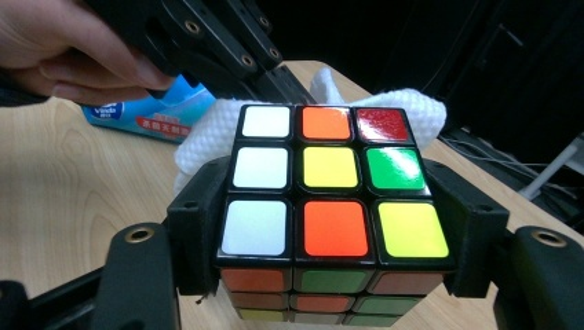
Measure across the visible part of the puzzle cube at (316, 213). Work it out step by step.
Physical size ≈ 4.9 cm
Edge pixels: (224, 209), (439, 220)
Size in pixels = √((439 − 224)² + (220 − 209)²) = 215 px
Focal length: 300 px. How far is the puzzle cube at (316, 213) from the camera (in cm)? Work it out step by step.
Depth = focal length × physical size ÷ size in pixels = 300 × 4.9 ÷ 215 = 6.8 cm
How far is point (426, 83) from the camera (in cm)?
138.1
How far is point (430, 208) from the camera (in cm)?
6.9
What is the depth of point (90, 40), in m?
0.11
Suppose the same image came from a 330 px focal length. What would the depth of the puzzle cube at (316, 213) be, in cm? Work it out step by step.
Depth = focal length × physical size ÷ size in pixels = 330 × 4.9 ÷ 215 = 7.5 cm
